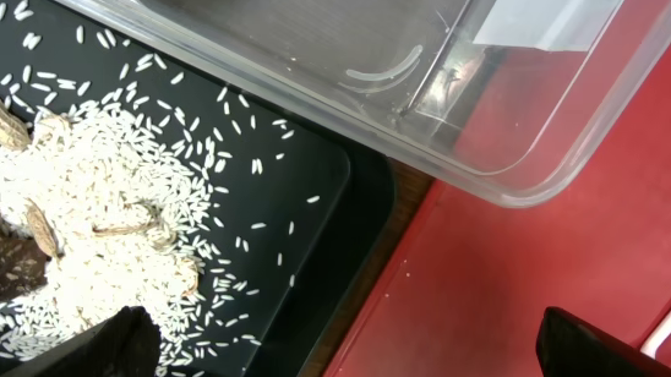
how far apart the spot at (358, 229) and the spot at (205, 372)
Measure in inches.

4.8 in

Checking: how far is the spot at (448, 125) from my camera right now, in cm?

19.9 cm

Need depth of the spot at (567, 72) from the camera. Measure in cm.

11.7 cm

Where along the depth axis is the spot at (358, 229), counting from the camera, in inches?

7.7 in

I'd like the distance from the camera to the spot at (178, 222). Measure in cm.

19.1 cm

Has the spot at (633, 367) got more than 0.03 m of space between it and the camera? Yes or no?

yes

